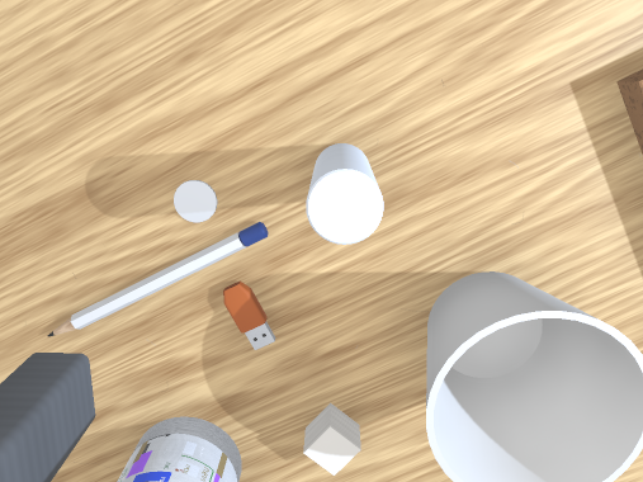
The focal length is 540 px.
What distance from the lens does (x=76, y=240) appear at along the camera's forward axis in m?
0.278

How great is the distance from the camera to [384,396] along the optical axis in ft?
0.984

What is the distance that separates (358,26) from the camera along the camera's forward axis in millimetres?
246

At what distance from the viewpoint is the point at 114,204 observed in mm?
273

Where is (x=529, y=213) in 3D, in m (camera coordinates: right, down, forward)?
(0.103, -0.014, 0.269)

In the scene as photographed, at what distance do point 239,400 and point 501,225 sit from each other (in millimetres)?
169

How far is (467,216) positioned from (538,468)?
0.118 m

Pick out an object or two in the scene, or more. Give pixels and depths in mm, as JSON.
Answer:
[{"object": "cup", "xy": [530, 395], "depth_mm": 271}, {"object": "pencil", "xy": [164, 278], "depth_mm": 274}, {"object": "cylinder", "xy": [344, 195], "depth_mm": 188}, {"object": "coin", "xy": [195, 201], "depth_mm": 269}, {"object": "block", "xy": [332, 439], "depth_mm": 283}, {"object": "USB stick", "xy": [247, 315], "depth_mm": 279}]

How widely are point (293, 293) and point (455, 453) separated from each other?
0.108m

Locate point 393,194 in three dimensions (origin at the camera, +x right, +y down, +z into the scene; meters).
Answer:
(0.036, -0.023, 0.267)

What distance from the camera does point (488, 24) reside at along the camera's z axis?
24.4 centimetres

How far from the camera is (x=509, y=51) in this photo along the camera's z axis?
247 millimetres

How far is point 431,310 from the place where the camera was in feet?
0.925

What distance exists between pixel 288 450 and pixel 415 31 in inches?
9.16

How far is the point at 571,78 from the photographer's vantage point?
9.83 inches
